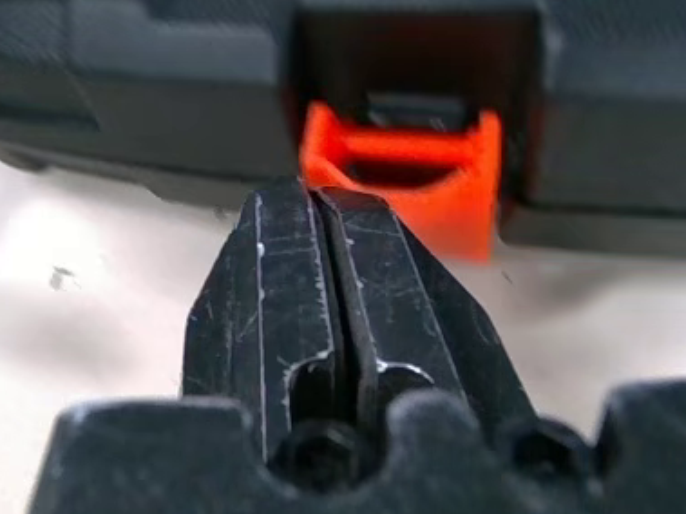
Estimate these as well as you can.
From the camera, how far is pixel <547, 243>? Tell me briefly. About 147 mm.
Does the camera see pixel <29, 87> from a shorter distance than pixel <78, 192>? yes
the depth at the orange latch seen at <404, 163>? Tell me briefly. Looks like 125 mm.
How far is pixel <551, 136> from where the picture was taken? Answer in a sentence. I'd estimate 115 mm.
Based on this photo, what's the distance between the orange latch seen at <404, 163> and pixel <551, 136>? Tell me briefly. About 24 mm apart.
Guess how far pixel <542, 116> is from the lens. Tell me briefly. Around 111 mm.
